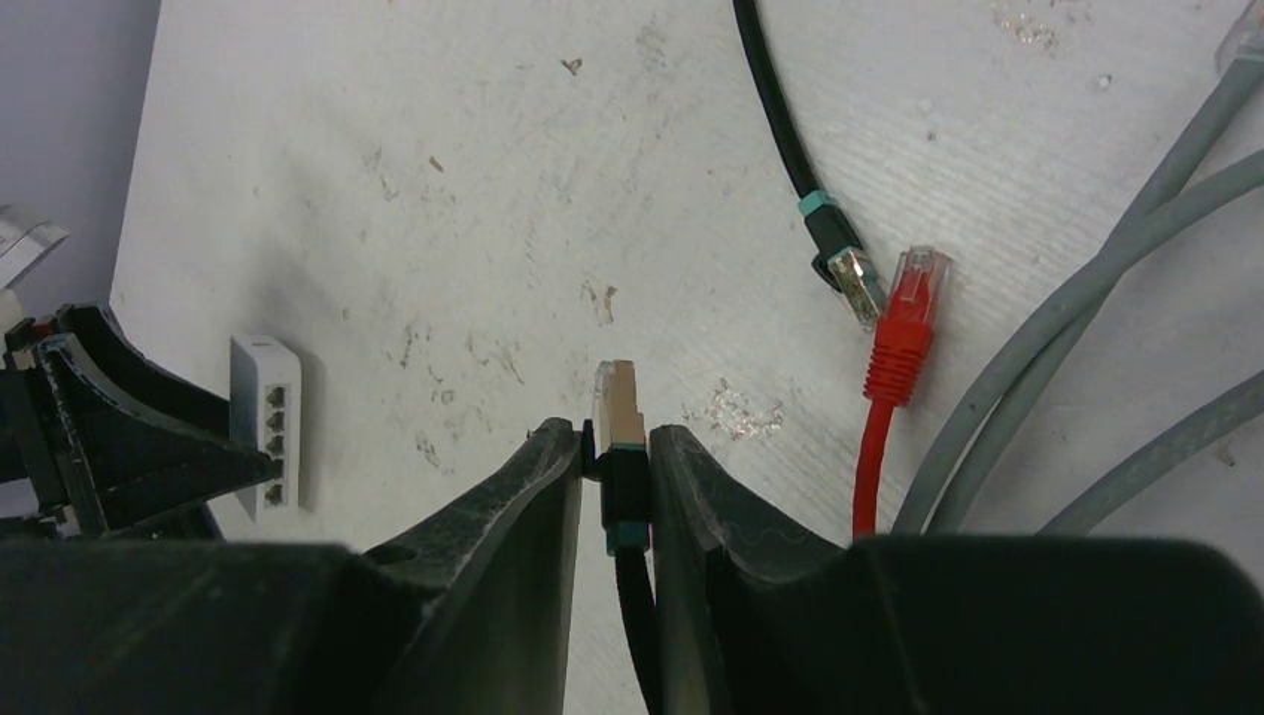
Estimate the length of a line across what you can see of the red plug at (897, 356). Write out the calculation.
Real size ≈ 7.4 cm
Opposite edges: (852, 505), (930, 248)
Size in the image = √((930 − 852)² + (505 − 248)²) = 269 px
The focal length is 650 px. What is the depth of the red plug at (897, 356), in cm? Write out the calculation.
Depth = focal length × real size ÷ size in the image = 650 × 7.4 ÷ 269 = 17.9 cm
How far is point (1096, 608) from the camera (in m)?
0.031
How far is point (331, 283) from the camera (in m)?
0.375
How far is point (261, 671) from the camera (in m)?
0.030
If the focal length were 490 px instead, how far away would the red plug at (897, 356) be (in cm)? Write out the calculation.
Depth = focal length × real size ÷ size in the image = 490 × 7.4 ÷ 269 = 13.5 cm
